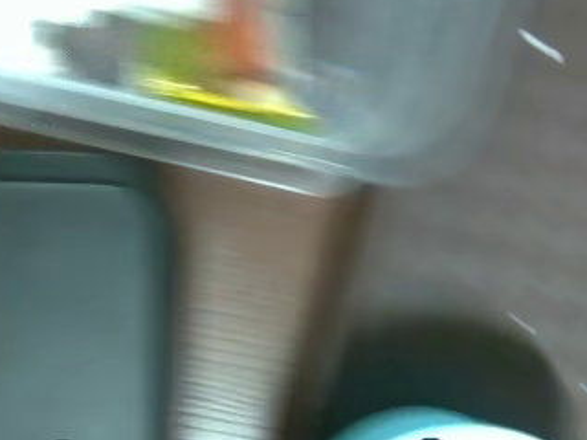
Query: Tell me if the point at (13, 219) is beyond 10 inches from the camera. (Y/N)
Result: N.
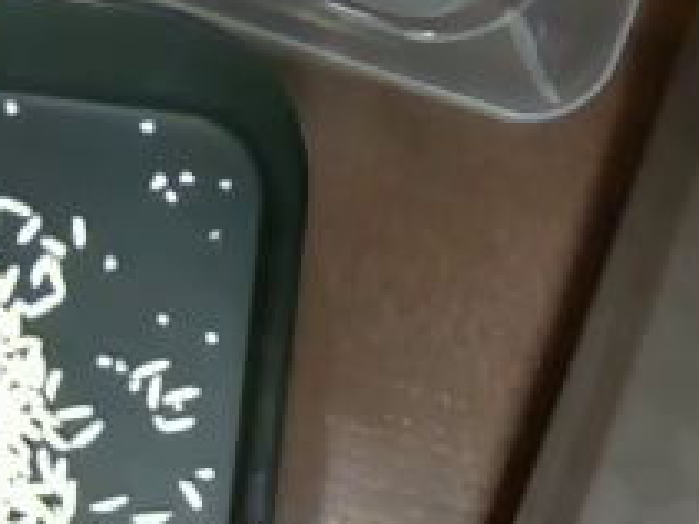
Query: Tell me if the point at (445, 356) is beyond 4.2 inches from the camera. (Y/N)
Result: Y.
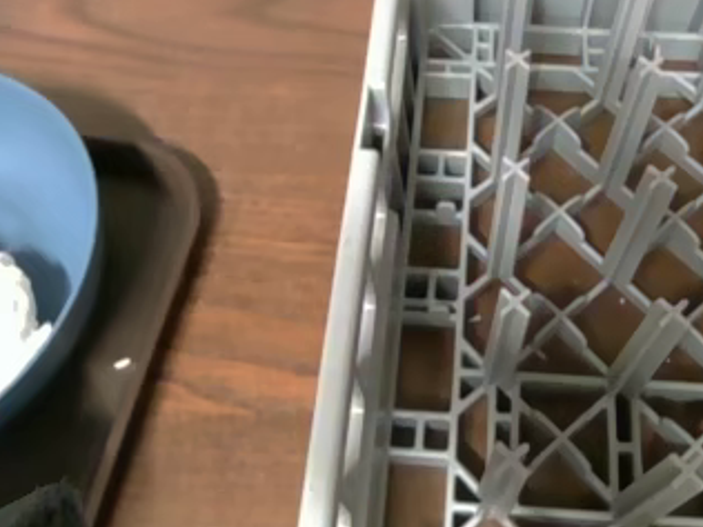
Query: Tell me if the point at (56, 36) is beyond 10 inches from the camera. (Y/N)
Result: Y.
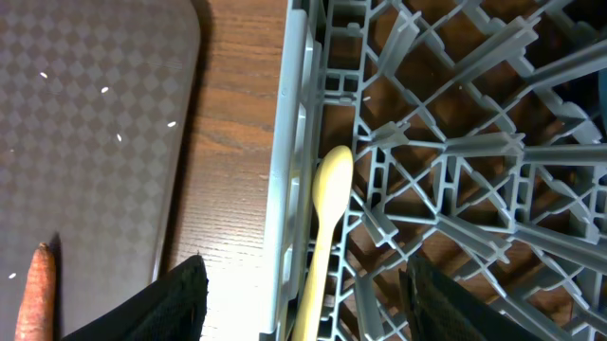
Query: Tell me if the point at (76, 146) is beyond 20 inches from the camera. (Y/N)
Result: N.
